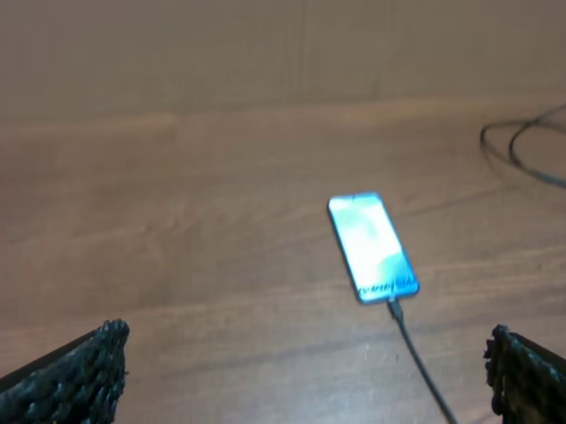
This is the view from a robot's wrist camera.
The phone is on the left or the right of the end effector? right
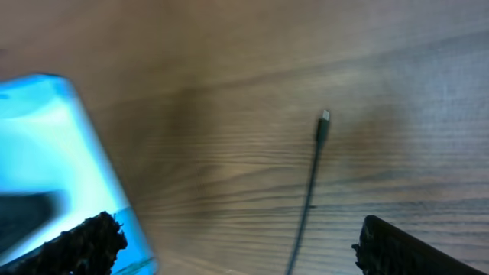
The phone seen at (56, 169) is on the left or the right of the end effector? left
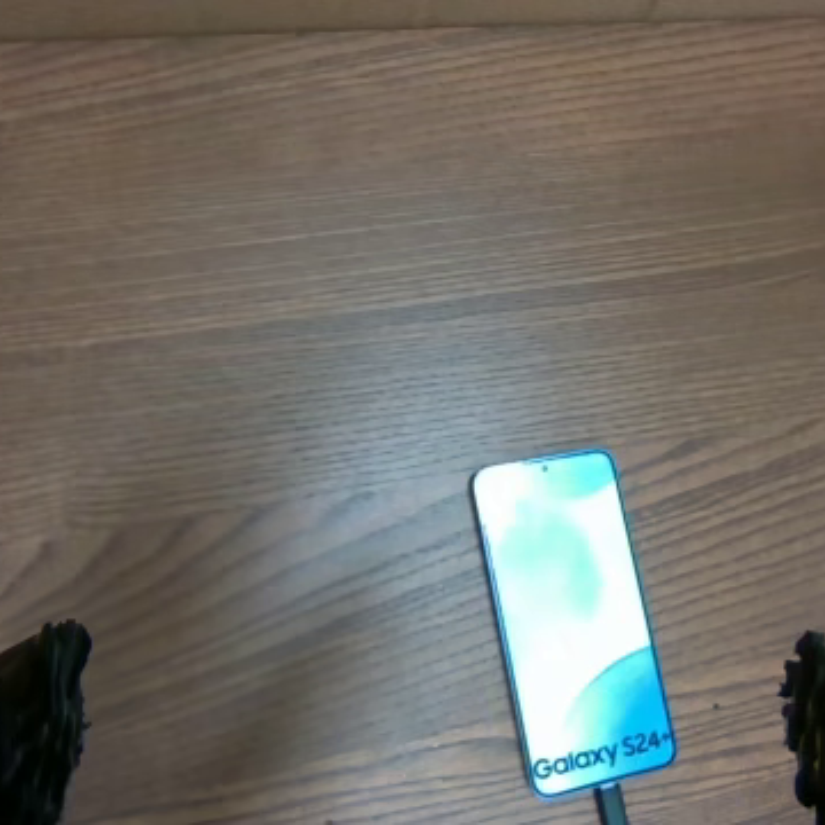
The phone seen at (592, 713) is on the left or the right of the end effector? right
